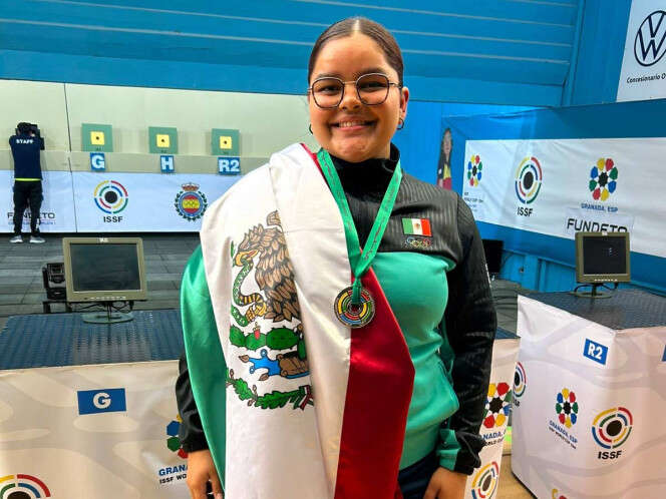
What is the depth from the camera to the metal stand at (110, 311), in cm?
160.5
